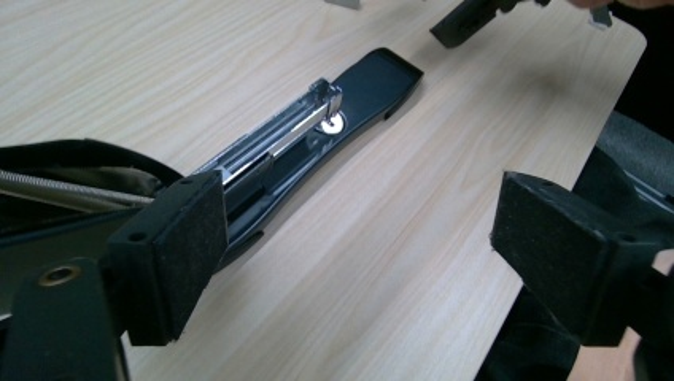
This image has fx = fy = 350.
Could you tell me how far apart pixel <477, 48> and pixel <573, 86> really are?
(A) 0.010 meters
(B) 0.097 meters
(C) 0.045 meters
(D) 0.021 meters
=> (B)
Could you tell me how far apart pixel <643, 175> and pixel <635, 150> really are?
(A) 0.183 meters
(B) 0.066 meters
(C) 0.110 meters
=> (C)
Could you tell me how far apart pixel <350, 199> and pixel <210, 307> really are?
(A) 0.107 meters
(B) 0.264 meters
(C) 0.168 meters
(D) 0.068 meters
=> (A)
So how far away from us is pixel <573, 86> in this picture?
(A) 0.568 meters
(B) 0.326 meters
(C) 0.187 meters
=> (B)
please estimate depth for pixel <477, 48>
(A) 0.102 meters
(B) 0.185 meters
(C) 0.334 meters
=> (C)
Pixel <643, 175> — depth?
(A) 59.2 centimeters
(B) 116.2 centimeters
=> (B)
